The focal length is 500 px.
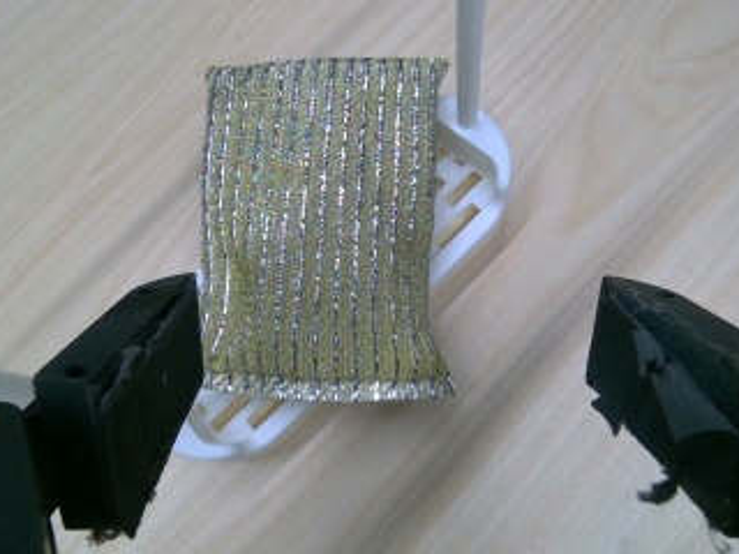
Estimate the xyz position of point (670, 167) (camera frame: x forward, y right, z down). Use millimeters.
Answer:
(205, 121, -44)

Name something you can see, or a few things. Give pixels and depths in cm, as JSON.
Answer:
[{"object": "white slotted rack", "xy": [467, 197], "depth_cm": 19.7}]

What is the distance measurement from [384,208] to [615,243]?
0.310 ft

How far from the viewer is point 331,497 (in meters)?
0.182

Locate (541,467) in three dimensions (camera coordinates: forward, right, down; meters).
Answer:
(0.176, 0.060, 0.066)

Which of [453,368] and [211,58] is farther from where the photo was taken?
[211,58]

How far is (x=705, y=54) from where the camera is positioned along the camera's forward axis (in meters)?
0.219

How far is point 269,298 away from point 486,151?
9.5 centimetres

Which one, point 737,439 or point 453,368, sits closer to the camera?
point 737,439

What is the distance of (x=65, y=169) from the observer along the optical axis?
247 millimetres

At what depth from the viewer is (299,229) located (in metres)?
0.173

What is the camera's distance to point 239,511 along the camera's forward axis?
0.606ft

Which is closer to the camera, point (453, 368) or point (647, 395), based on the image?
point (647, 395)

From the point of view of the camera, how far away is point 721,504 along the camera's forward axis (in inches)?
2.70

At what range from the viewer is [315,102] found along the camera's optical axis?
0.179 metres

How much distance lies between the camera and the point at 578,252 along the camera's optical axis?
198 mm

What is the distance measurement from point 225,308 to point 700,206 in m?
0.185

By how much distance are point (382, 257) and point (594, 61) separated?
14.2 cm
